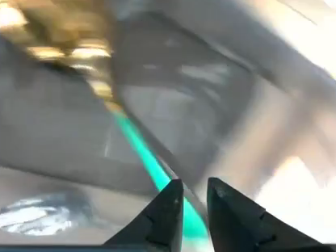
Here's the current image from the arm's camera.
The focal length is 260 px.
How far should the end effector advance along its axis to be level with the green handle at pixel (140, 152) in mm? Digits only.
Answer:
73
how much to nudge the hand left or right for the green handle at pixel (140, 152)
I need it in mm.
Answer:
left 31
